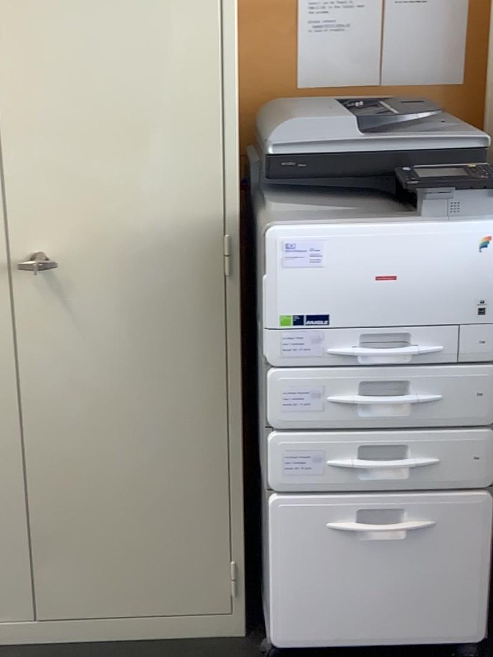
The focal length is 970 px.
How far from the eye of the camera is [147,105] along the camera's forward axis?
1.96 metres

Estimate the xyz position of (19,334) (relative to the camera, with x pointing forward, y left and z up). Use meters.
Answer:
(2.11, 0.49, -0.01)

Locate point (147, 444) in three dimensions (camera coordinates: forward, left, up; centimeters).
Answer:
(223, 22, -26)

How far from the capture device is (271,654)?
2356mm

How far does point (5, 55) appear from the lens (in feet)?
6.22

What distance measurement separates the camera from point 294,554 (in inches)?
86.7

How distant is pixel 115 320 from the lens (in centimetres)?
213

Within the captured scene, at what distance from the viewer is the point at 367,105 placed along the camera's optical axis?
7.35 feet

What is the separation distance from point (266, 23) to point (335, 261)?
30.8 inches

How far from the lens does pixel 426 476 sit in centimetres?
218

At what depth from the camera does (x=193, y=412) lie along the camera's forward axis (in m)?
2.20

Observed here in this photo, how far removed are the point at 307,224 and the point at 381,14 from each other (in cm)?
80

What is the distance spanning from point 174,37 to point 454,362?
0.89m

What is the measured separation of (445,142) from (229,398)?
85 cm

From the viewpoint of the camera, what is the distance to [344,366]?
6.76ft

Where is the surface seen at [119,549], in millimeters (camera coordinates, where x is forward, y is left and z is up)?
(2321, 296, -512)
